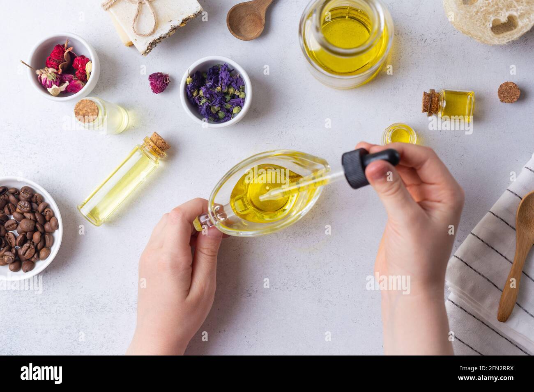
object width the small glass bottle with cork near (124, 179) - 3.0 cm
the small glass bottle with cork near (124, 179) span - 11.7 cm
width across the bowl of dried rose buds near (63, 67) - 7.1 cm
the glass dropper pipette span across - 2.9 cm
